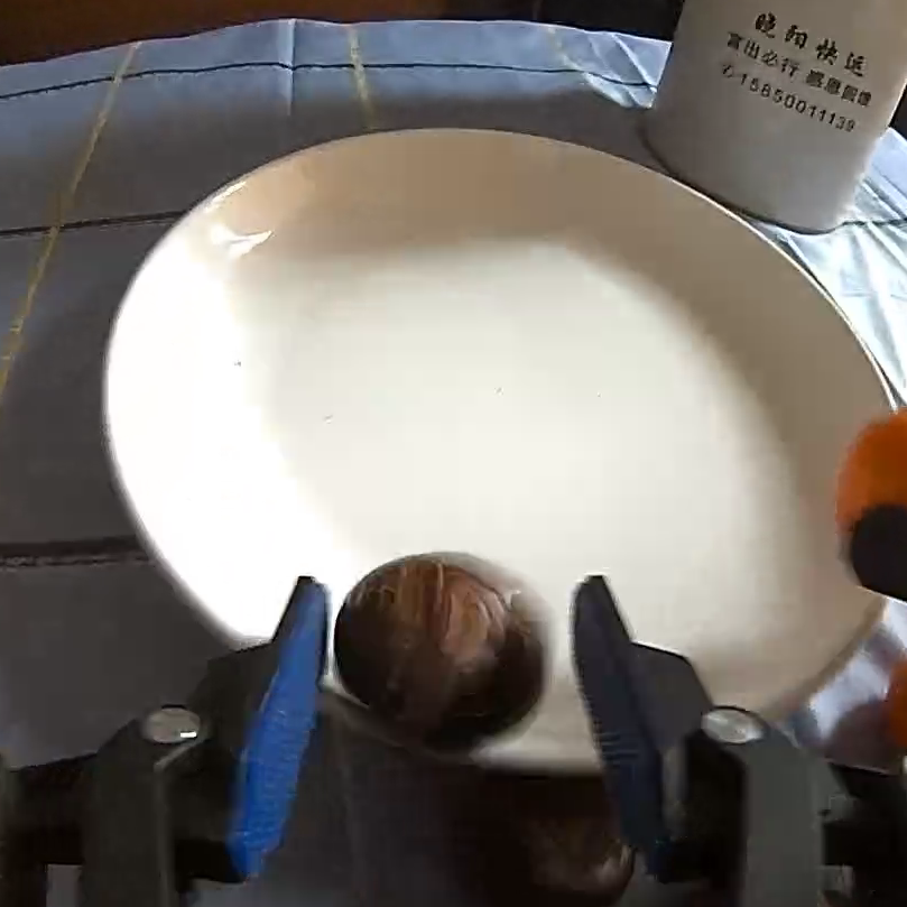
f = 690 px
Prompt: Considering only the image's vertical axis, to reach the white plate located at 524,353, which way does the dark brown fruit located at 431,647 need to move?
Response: up

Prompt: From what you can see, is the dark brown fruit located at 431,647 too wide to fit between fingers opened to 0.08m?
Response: no

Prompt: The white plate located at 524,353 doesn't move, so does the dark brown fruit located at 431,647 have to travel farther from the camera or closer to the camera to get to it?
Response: farther

